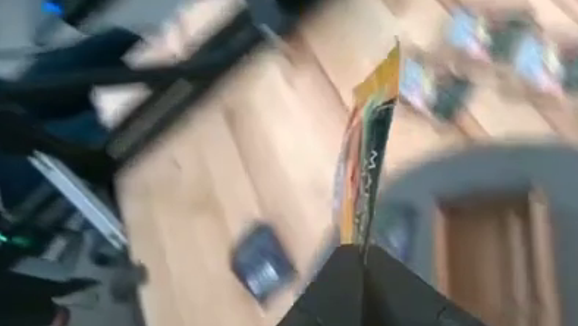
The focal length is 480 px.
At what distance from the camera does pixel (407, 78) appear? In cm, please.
45.8cm.

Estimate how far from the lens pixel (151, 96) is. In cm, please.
67.4cm.

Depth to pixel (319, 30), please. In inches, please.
22.1in.

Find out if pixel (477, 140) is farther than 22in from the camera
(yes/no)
No.

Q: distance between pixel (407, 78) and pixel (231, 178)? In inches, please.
9.1in.

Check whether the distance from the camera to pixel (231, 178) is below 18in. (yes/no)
No.

